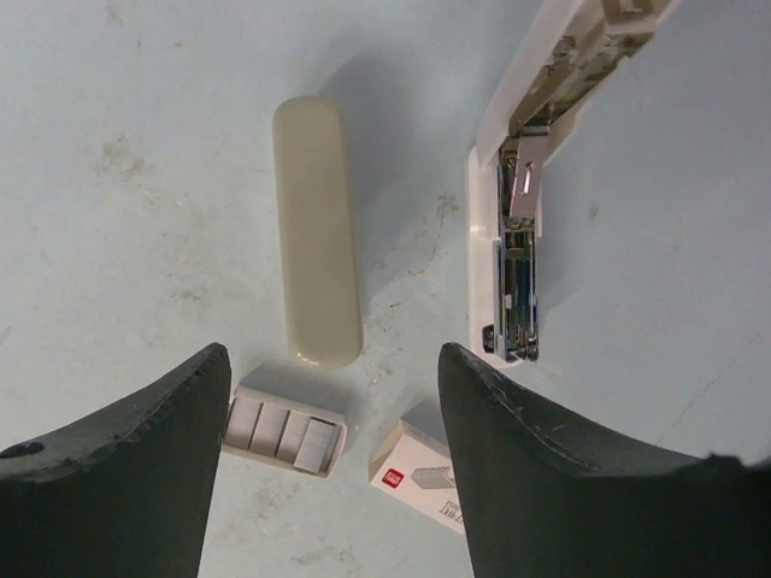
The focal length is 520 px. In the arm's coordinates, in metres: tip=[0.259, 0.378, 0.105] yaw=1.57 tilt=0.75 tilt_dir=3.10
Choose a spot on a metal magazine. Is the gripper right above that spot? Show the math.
Metal magazine: at (516, 247)
Where the gripper would land: (328, 320)
Gap right in the image: about 0.080 m
Gap up in the image: about 0.025 m
Image right, in the arm's axes = (cos(yaw), sin(yaw)) = (cos(1.57), sin(1.57)) = (0.001, 1.000)
Image up, in the arm's axes = (-sin(yaw), cos(yaw)) = (-1.000, 0.001)
Move = gap right * image right + gap up * image up = 0.080 * (0.001, 1.000) + 0.025 * (-1.000, 0.001) = (-0.025, 0.080) m
Target = tip + move = (0.259, 0.378) + (-0.025, 0.080) = (0.234, 0.458) m
Distance to move = sqrt((-0.025)^2 + 0.080^2) = 0.084 m
Lined up (within 0.02 m)? 0.084 >= 0.02, so no
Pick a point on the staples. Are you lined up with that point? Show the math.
Staples: at (284, 435)
Where the gripper would land: (328, 320)
Gap right in the image: about -0.021 m
Gap up in the image: about -0.064 m
Image right, in the arm's axes = (cos(yaw), sin(yaw)) = (cos(1.57), sin(1.57)) = (0.001, 1.000)
Image up, in the arm's axes = (-sin(yaw), cos(yaw)) = (-1.000, 0.001)
Move = gap right * image right + gap up * image up = -0.021 * (0.001, 1.000) + (-0.064) * (-1.000, 0.001) = (0.064, -0.021) m
Target = tip + move = (0.259, 0.378) + (0.064, -0.021) = (0.323, 0.357) m
Distance to move = sqrt(0.064^2 + (-0.021)^2) = 0.067 m
Lined up (within 0.02 m)? 0.067 >= 0.02, so no
